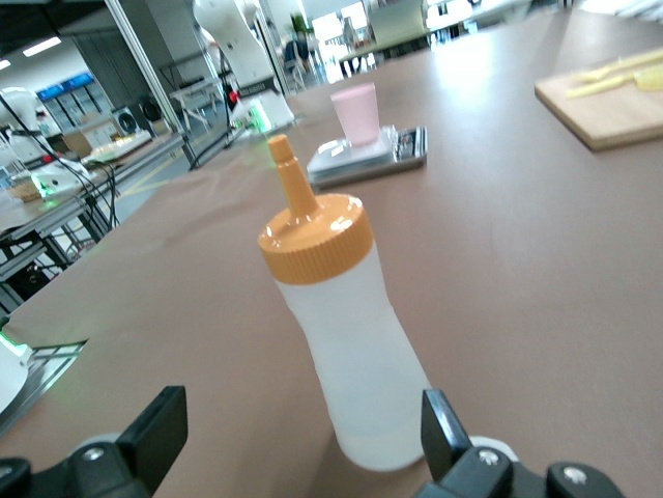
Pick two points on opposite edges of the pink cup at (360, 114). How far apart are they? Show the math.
True span ≈ 6.5 cm
Endpoints: (340, 122), (377, 109)
Apparent span = √((377 - 340)² + (122 - 109)²) = 39 px
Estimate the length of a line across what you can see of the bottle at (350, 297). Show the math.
True span ≈ 4.7 cm
Endpoints: (296, 319), (384, 284)
Apparent span = √((384 - 296)² + (319 - 284)²) = 95 px
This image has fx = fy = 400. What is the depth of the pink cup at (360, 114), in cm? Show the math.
Depth = focal length × true span / apparent span = 400 × 6.5 / 39 = 66.7 cm
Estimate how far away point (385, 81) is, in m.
1.381
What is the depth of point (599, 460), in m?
0.208
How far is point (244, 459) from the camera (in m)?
0.276
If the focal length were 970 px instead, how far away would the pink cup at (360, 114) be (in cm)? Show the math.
Depth = focal length × true span / apparent span = 970 × 6.5 / 39 = 161.7 cm
